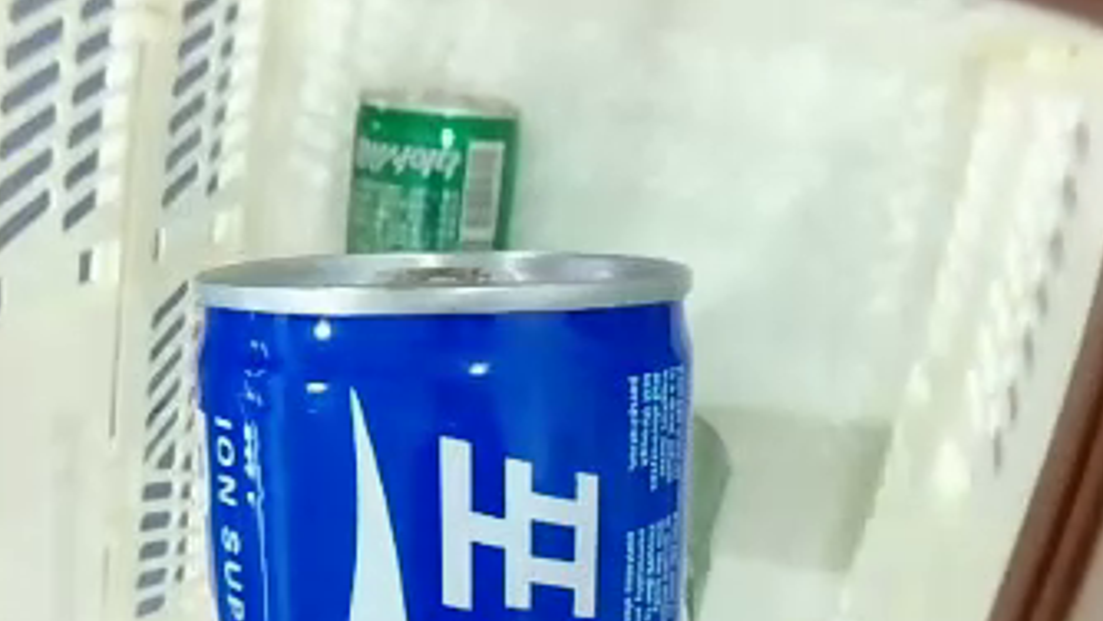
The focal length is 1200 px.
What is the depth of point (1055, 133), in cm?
23.1
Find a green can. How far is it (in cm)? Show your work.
Pixel: (430, 176)
Edge pixels: (352, 173), (514, 183)
Span in pixels = sqrt((514 - 352)^2 + (183 - 173)^2) = 162 px
True span: about 4.9 cm
Distance from the camera = focal length * true span / span in pixels = 1200 * 4.9 / 162 = 36.3 cm
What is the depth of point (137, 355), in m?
0.362
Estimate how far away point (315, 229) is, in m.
0.415
